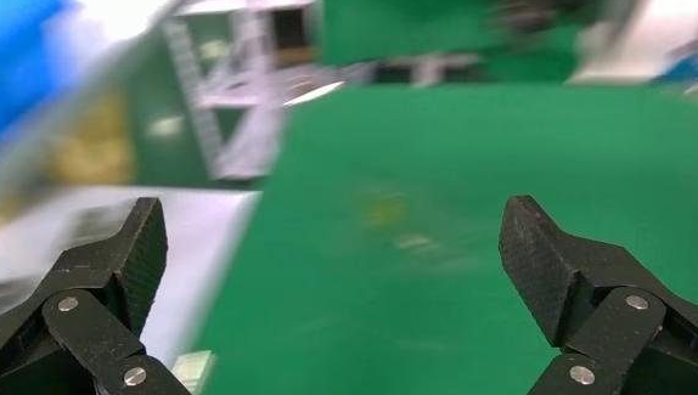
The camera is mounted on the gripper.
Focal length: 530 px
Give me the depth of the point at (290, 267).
586 mm
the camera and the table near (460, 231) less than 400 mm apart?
No
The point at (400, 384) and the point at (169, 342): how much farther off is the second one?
168 mm
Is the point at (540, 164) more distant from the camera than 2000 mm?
No
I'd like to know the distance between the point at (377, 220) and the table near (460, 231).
95 mm
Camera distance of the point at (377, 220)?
638 mm
